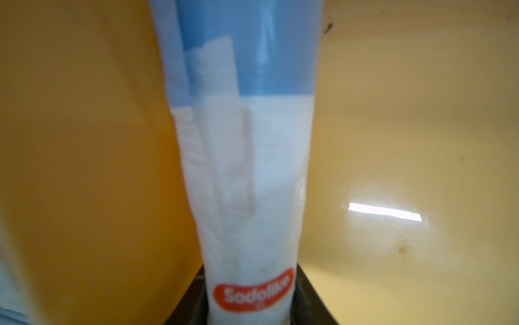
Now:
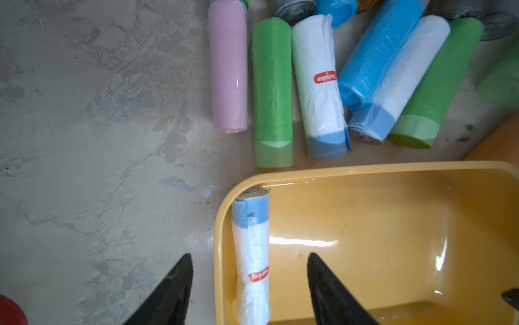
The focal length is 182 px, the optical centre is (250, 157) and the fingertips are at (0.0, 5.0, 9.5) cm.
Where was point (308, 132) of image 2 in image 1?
out of view
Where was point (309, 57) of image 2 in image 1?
out of view
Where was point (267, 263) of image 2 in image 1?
[292, 256]
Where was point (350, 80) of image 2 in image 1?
out of view
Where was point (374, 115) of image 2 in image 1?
out of view
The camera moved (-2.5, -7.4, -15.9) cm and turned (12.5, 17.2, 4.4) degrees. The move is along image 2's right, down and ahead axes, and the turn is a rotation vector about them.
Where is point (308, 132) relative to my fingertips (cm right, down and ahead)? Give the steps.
Same point in image 1: out of view, so can't triangulate
Depth: about 21.9 cm
Right of the camera = (x - centre x) * depth / focal length = (308 - 250) * 21.9 / 182 = 7.0 cm
Down from the camera = (y - centre y) * depth / focal length = (132 - 157) * 21.9 / 182 = -3.0 cm
From the fingertips = (right, down, depth) - fingertips = (7.0, -3.0, 21.9) - (0.0, 5.0, 9.5) = (7.0, -8.0, 12.4) cm
Between the fingers? no
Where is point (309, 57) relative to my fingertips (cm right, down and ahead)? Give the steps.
Same point in image 1: out of view, so can't triangulate
Depth: about 20.1 cm
Right of the camera: about 6.5 cm
Down from the camera: about -10.4 cm
From the fingertips = (right, down, depth) - fingertips = (6.5, -10.4, 20.1) - (0.0, 5.0, 9.5) = (6.5, -15.4, 10.6) cm
Between the fingers? no
